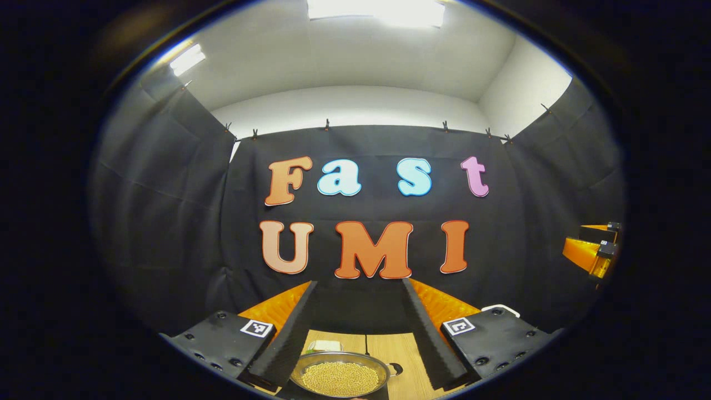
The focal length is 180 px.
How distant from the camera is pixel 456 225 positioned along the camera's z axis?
2.220ft

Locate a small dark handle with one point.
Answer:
(395, 366)

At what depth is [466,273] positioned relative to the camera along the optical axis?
0.65m

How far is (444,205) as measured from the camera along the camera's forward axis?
70.8 centimetres

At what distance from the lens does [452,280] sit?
655 millimetres

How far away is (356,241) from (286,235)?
33.3cm

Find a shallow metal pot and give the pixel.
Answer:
[339,376]

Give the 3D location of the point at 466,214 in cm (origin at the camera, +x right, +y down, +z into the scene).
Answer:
(51.0, 6.2, 69.0)

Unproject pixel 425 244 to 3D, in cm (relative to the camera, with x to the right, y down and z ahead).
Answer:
(30.6, 20.3, 69.2)

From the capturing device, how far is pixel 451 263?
2.182ft

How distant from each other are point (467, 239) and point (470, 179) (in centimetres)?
31.7

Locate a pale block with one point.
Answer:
[325,346]

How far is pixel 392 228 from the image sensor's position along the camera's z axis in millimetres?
707

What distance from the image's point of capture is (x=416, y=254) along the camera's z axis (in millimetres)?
692

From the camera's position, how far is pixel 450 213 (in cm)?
70.0
